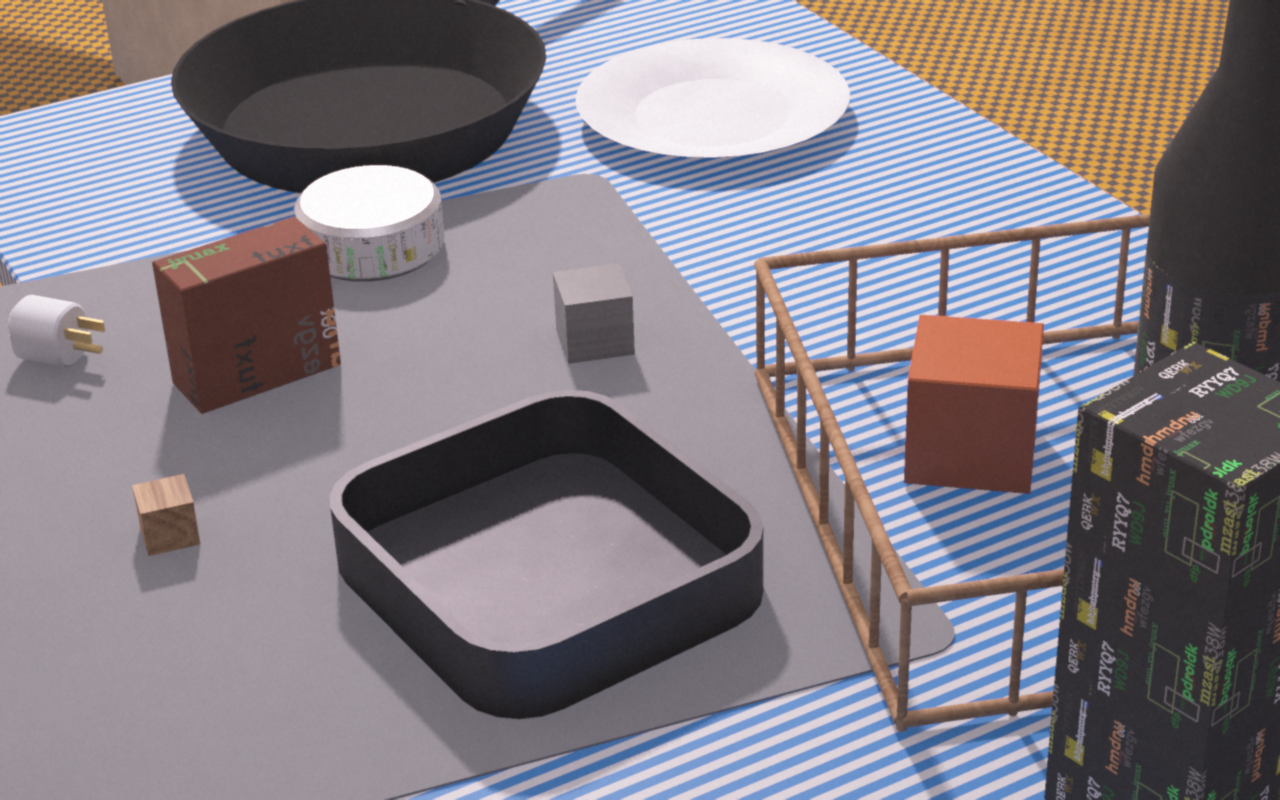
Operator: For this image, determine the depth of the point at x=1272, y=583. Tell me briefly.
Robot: 32.4in, roughly.
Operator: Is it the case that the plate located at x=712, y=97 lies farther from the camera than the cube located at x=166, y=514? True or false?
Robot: true
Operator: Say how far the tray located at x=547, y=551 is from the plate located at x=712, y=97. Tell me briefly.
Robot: It's about 19.7in.
